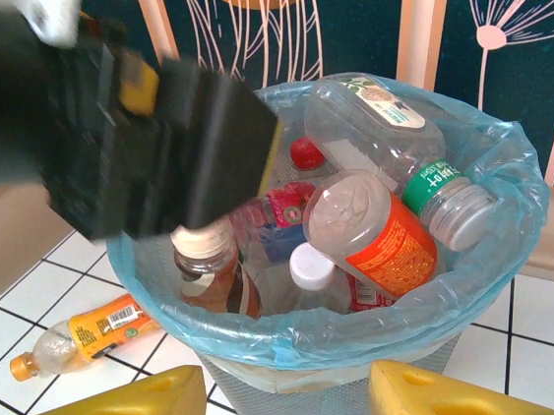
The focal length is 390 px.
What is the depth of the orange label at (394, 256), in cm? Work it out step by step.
Real size ~ 4.4 cm
Endpoints: (376, 282), (420, 222)
Size in pixels = sqrt((420 - 376)**2 + (282 - 222)**2) = 74 px
Distance from the camera = focal length * real size / size in pixels = 390 * 4.4 / 74 = 23.2 cm
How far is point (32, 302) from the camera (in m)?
0.590
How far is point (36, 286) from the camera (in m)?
0.613
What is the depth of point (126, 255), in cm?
21.2
